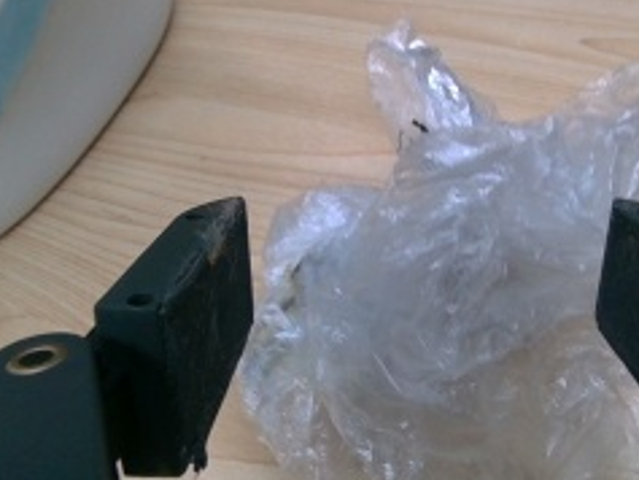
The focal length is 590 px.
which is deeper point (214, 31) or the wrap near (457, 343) point (214, 31)
